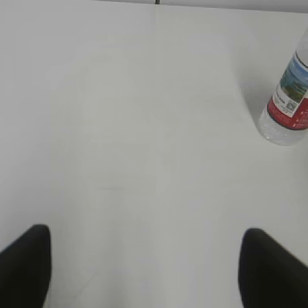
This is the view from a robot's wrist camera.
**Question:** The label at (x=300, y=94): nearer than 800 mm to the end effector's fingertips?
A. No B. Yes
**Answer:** B. Yes

